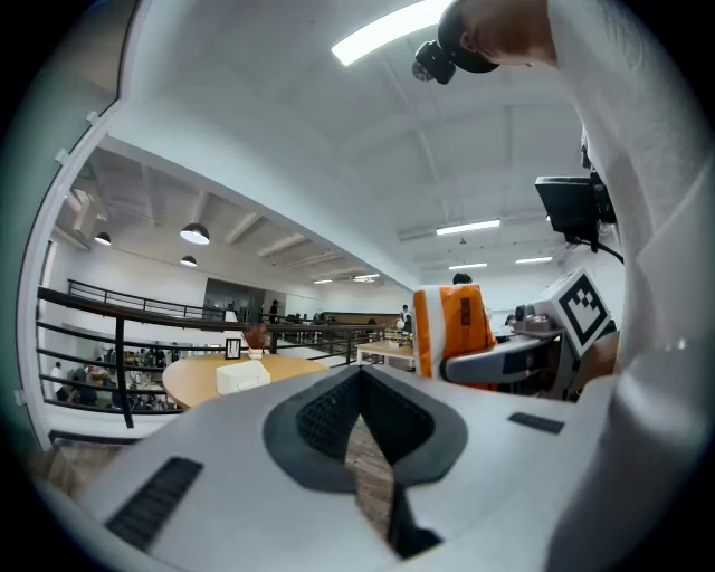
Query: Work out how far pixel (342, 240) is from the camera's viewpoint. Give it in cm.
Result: Looks like 237.5 cm.
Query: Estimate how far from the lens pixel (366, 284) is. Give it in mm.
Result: Around 6801 mm.
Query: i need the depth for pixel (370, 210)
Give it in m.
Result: 3.239 m or so.
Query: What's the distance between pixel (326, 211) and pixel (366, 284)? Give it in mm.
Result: roughly 4802 mm
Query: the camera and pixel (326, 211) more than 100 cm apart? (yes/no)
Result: Yes.
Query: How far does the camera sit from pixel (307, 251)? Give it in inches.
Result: Pixel (307, 251) sits about 222.7 in away.
